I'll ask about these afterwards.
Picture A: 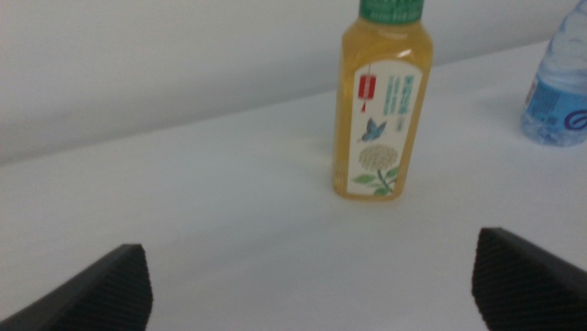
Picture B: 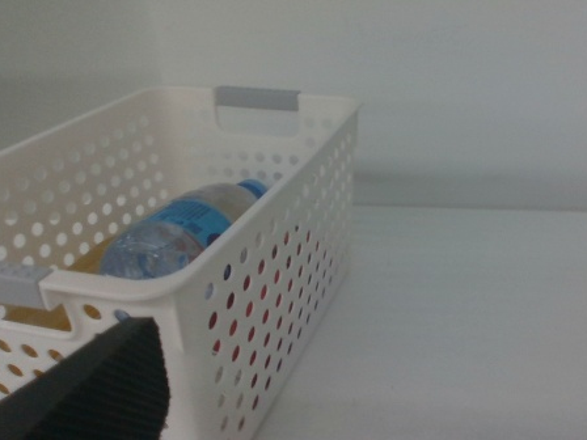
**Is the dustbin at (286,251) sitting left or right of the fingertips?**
left

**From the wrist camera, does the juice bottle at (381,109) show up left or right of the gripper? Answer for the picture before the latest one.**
right

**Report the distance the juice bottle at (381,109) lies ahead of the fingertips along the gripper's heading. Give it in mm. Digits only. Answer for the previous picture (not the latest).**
182

